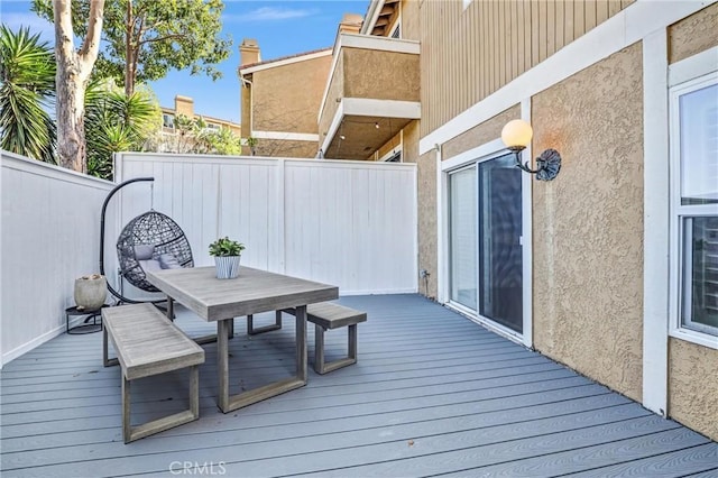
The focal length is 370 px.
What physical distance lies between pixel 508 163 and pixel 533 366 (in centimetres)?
196

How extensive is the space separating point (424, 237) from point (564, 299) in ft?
9.85

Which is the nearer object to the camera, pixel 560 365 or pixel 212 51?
pixel 560 365

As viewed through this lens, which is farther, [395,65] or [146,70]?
[146,70]

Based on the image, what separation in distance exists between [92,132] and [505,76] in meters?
7.22

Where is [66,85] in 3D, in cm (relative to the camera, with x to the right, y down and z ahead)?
(-439, -230, 555)

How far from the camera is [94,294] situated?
3.95 meters

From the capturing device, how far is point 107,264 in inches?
197

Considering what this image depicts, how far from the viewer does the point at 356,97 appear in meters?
5.64

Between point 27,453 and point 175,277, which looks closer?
point 27,453

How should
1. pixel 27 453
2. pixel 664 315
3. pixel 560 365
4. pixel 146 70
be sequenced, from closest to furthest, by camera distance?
1. pixel 27 453
2. pixel 664 315
3. pixel 560 365
4. pixel 146 70

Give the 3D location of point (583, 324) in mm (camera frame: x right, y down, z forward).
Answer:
(1702, 649, 2795)

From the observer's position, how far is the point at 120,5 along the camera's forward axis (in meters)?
9.96

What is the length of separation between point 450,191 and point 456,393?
10.7 ft

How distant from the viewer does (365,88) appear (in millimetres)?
5668

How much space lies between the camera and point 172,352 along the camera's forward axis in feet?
6.70

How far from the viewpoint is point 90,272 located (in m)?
4.56

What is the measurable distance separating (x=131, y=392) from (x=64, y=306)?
2.19 metres

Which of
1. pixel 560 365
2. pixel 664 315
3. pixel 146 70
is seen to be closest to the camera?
pixel 664 315

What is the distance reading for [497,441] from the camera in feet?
6.40

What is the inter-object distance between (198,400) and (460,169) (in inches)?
157

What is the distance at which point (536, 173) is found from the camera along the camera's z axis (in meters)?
3.25

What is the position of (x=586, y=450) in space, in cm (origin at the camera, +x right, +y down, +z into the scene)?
(115, 107, 187)
